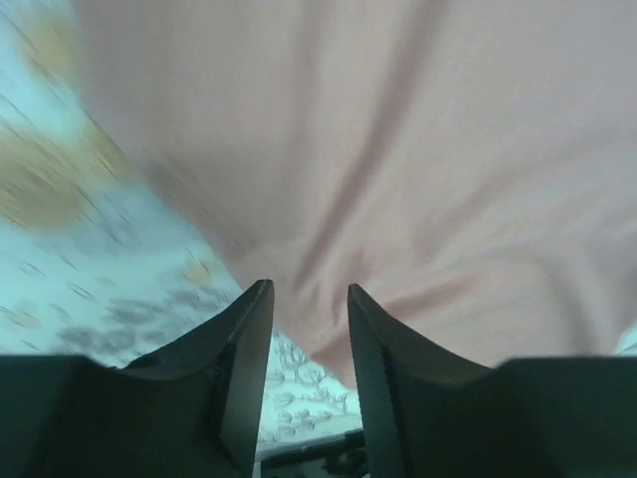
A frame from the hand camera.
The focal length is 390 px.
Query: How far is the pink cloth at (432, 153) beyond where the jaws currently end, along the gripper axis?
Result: Roughly 0.055 meters.
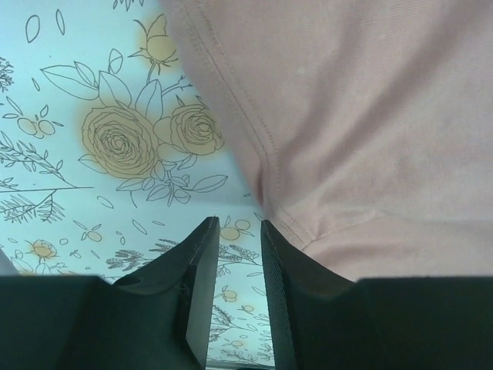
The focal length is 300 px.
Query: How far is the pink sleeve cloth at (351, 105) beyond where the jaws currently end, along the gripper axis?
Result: Roughly 0.022 meters.
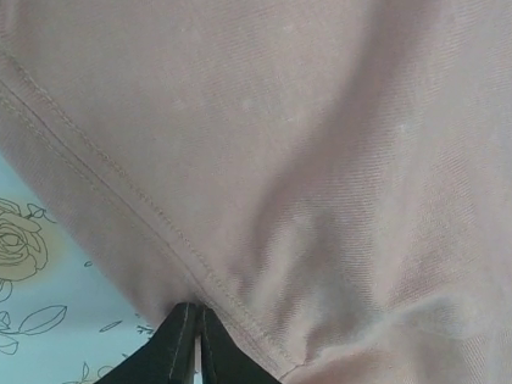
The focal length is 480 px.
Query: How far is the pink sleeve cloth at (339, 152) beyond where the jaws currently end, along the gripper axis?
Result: Roughly 0.015 meters.
